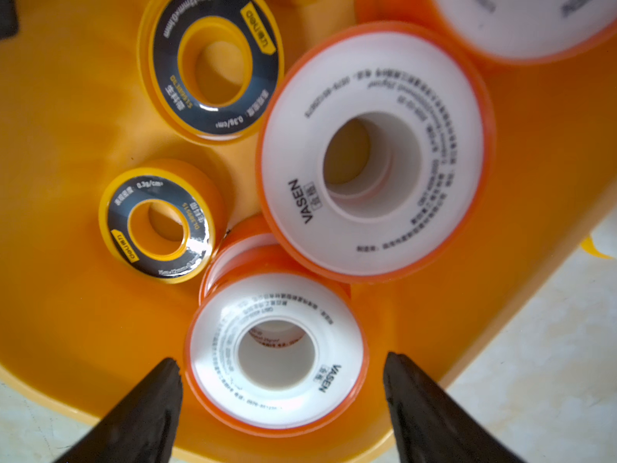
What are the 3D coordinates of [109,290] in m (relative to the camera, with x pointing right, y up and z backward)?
(-0.096, -0.026, -0.116)

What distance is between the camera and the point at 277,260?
0.10 m

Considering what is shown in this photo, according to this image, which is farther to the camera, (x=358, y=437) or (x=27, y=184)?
(x=358, y=437)

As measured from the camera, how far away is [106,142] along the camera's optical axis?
0.346 ft

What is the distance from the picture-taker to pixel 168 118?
0.10m

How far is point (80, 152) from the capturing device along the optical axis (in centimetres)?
9.7

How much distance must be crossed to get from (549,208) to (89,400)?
0.17 metres

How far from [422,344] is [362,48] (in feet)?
0.32

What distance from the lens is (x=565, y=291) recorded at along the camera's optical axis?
0.17 metres

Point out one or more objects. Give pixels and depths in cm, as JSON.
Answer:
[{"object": "orange-rimmed spool", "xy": [339, 344], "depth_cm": 10.6}]

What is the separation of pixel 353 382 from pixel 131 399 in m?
0.08

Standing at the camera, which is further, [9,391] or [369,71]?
[9,391]

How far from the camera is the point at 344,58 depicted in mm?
74

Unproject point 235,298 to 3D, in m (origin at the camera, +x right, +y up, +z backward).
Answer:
(-0.028, -0.024, -0.097)

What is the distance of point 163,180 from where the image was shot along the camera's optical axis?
10.8cm

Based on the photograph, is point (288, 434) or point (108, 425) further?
point (288, 434)

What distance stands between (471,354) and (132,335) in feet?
0.45

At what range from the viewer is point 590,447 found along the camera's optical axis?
0.22 metres
